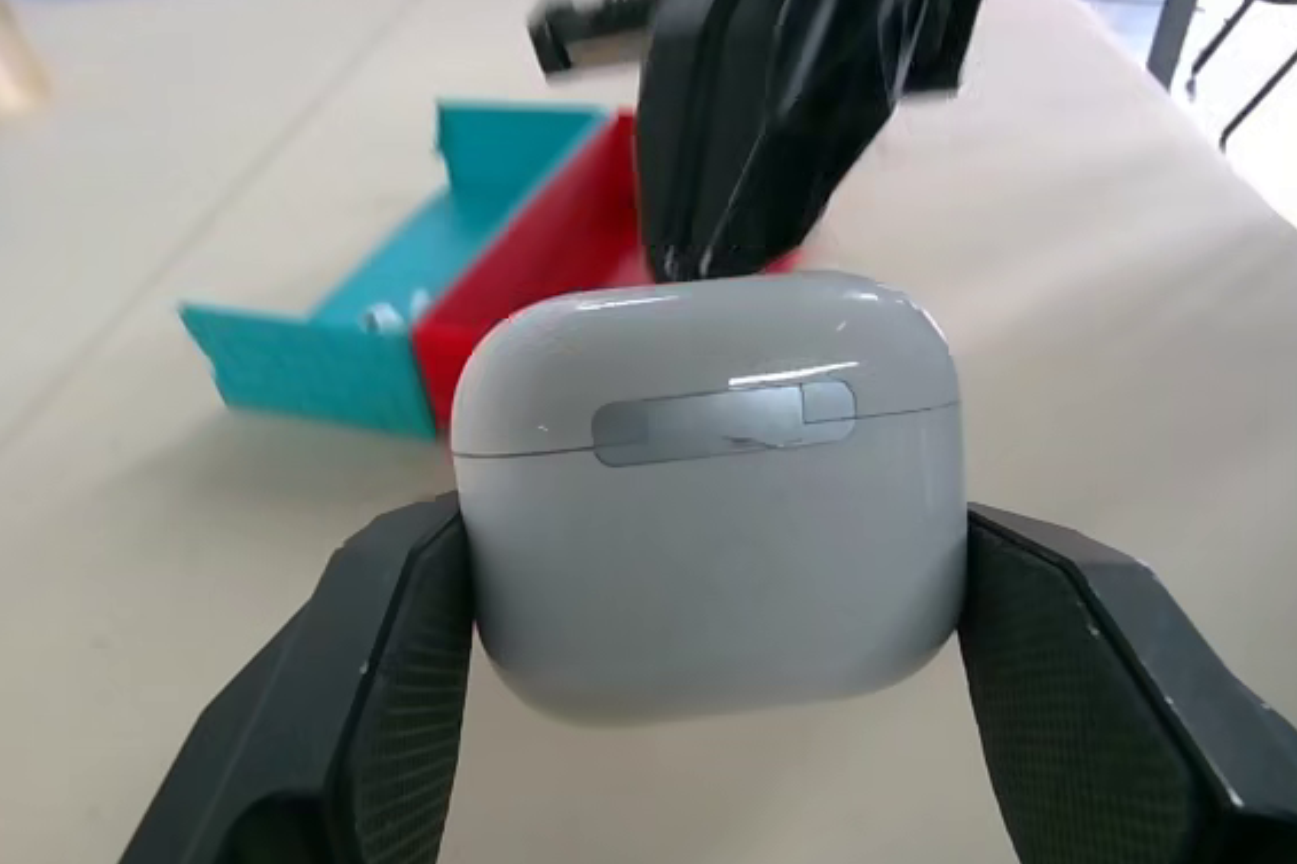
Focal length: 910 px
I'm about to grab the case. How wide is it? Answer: approx. 0.05 m
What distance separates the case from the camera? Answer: approx. 0.09 m
